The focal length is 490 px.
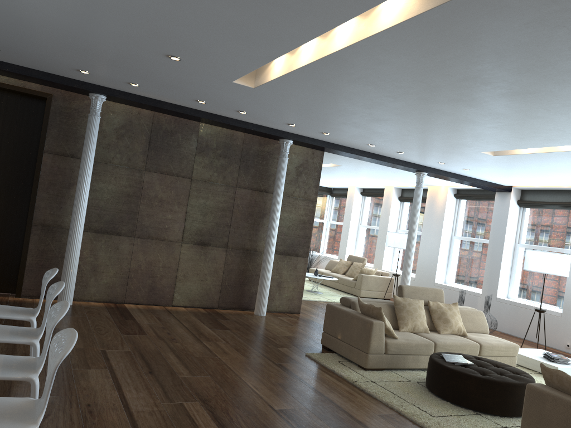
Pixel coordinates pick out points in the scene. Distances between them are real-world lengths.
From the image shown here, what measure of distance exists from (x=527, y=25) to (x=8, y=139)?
6438 mm

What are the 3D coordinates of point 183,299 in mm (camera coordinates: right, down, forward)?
(-1600, 1338, 7732)

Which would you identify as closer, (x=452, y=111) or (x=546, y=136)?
(x=452, y=111)

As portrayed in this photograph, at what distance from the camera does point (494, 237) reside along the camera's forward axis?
10584 mm

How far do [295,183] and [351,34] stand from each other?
4723 millimetres

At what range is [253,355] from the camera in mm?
5623

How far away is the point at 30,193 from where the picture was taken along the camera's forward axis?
6.91 metres

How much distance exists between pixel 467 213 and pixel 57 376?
1001cm

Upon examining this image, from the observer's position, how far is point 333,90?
17.0 feet

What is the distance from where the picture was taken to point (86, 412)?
351 centimetres

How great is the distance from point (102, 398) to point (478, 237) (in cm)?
966

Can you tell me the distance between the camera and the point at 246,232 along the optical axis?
8158 millimetres

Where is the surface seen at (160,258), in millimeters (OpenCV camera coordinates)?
(-1900, 684, 7539)

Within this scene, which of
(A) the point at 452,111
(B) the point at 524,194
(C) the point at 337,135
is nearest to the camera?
(A) the point at 452,111

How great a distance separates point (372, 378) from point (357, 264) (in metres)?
7.88

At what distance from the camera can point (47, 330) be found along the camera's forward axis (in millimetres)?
2977

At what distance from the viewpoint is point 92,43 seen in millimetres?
4831

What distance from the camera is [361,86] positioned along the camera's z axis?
16.1 ft

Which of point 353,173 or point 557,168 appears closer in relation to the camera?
point 557,168

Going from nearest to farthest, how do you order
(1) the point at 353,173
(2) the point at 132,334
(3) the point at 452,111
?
(3) the point at 452,111 < (2) the point at 132,334 < (1) the point at 353,173

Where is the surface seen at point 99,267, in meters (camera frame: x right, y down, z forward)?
(-2.69, 0.78, 7.15)

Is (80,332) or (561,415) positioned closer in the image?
(561,415)

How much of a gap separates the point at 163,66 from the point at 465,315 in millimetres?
5264
